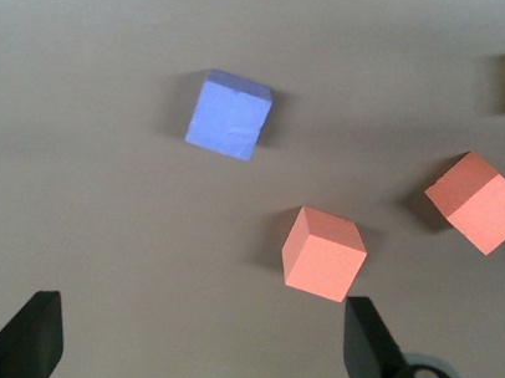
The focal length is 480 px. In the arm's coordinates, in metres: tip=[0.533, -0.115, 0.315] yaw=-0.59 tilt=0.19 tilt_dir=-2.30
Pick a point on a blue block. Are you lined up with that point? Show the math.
Blue block: pixel (234, 105)
Where the gripper would land: (229, 127)
Offset right in the picture ≈ 0.005 m
Offset up in the picture ≈ 0.020 m
Picture right, in the arm's axes = (cos(yaw), sin(yaw)) = (cos(-0.59), sin(-0.59)) = (0.831, -0.556)
Picture up, in the arm's axes = (-sin(yaw), cos(yaw)) = (0.556, 0.831)
Move = offset right * picture right + offset up * picture up = 0.005 * (0.831, -0.556) + 0.020 * (0.556, 0.831) = (0.015, 0.014) m
Target = tip + move = (0.533, -0.115) + (0.015, 0.014) = (0.548, -0.101) m
Distance to move = sqrt(0.015^2 + 0.014^2) = 0.021 m
Lined up (within 0.02 m)? 0.021 >= 0.02, so no
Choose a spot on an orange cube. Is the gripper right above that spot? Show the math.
Orange cube: pixel (325, 251)
Where the gripper would land: (229, 127)
Offset right in the picture ≈ 0.086 m
Offset up in the picture ≈ -0.122 m
Picture right, in the arm's axes = (cos(yaw), sin(yaw)) = (cos(-0.59), sin(-0.59)) = (0.831, -0.556)
Picture up, in the arm's axes = (-sin(yaw), cos(yaw)) = (0.556, 0.831)
Move = offset right * picture right + offset up * picture up = 0.086 * (0.831, -0.556) + (-0.122) * (0.556, 0.831) = (0.004, -0.149) m
Target = tip + move = (0.533, -0.115) + (0.004, -0.149) = (0.537, -0.264) m
Distance to move = sqrt(0.004^2 + (-0.149)^2) = 0.149 m
Lined up (within 0.02 m)? 0.149 >= 0.02, so no
